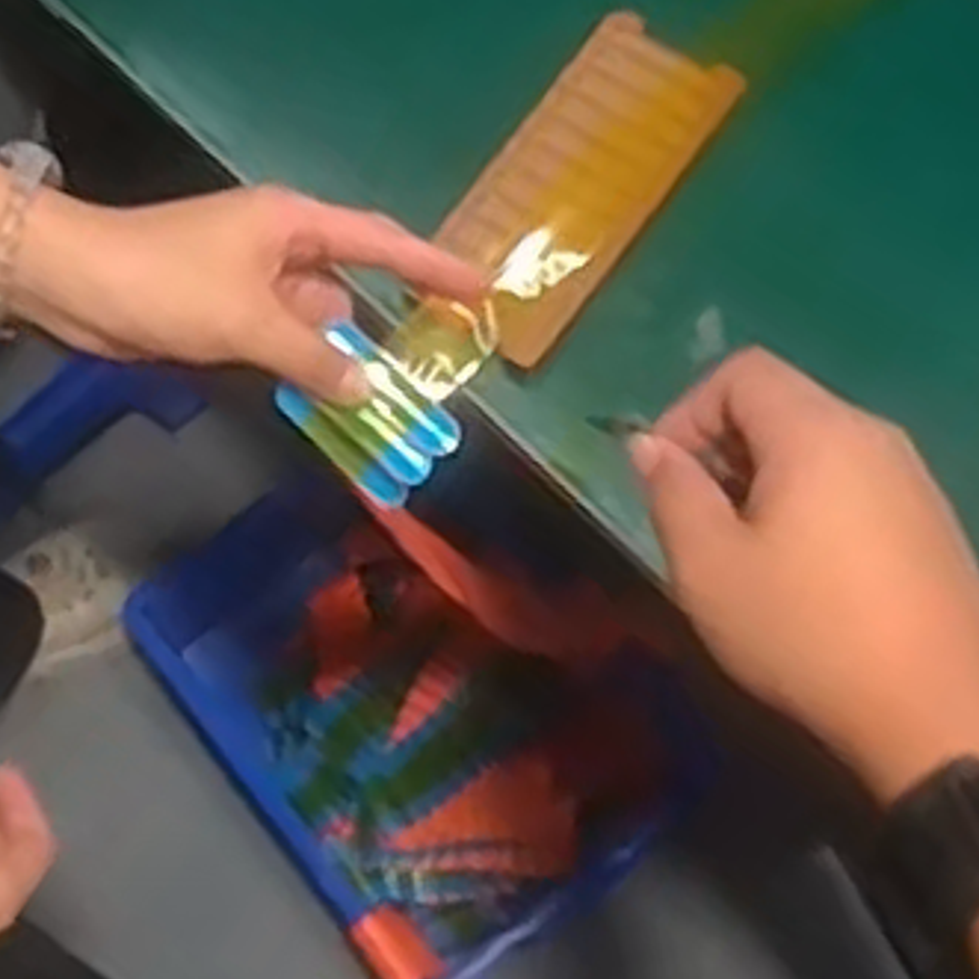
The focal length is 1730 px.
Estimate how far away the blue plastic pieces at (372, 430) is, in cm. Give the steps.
Endpoints: (329, 330), (456, 450)
Actual size ≈ 6.5 cm
Size in the image = sqrt((456 - 329)^2 + (450 - 330)^2) = 175 px
Depth = focal length * actual size / size in the image = 1730 * 6.5 / 175 = 64.3 cm
